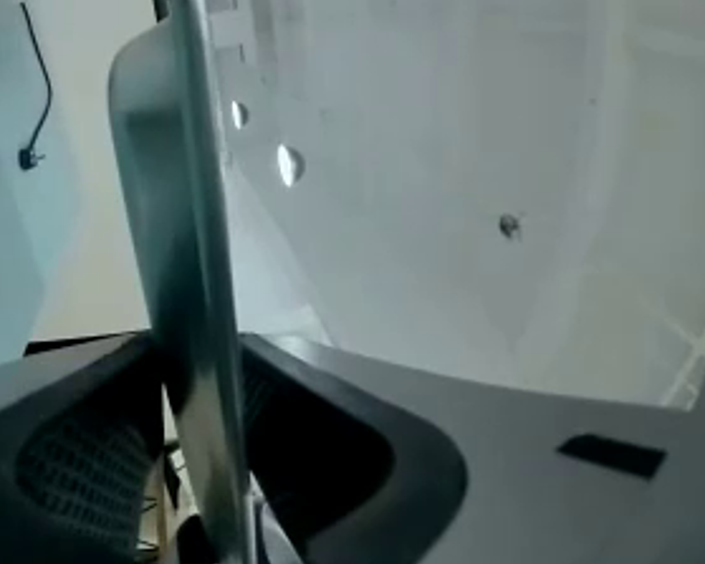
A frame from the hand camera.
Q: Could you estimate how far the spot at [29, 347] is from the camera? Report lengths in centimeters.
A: The spot at [29, 347] sits about 85cm away.
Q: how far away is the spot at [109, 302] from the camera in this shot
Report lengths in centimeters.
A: It's 87cm away.
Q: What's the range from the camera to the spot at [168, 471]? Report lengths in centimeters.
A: 129cm or so.
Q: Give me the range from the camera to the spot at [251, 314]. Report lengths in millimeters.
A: About 4792mm.
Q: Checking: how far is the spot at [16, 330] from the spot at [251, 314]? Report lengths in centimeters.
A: Roughly 453cm in a straight line.
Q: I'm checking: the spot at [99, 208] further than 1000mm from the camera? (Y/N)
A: N
